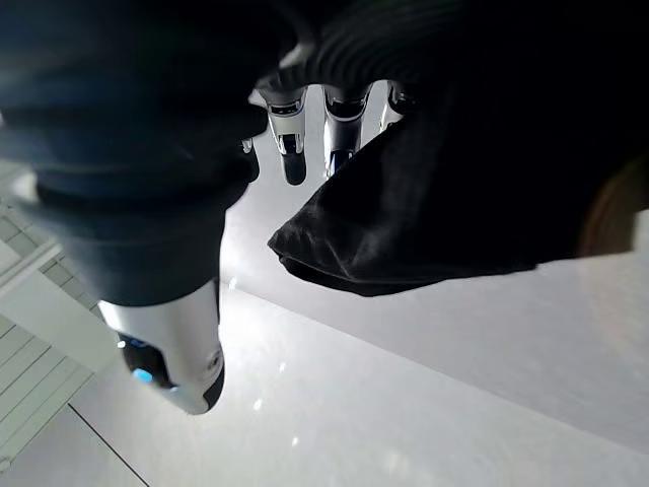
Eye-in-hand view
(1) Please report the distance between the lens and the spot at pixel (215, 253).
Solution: Roughly 7.7 centimetres from the viewpoint.
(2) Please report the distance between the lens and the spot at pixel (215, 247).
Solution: Roughly 7.5 centimetres from the viewpoint.
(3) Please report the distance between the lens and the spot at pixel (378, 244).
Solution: Roughly 8.4 centimetres from the viewpoint.
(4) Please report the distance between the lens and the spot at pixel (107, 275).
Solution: Roughly 6.0 centimetres from the viewpoint.
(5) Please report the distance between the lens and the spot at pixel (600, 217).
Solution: Roughly 7.2 centimetres from the viewpoint.
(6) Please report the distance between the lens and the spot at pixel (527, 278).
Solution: Roughly 59.7 centimetres from the viewpoint.
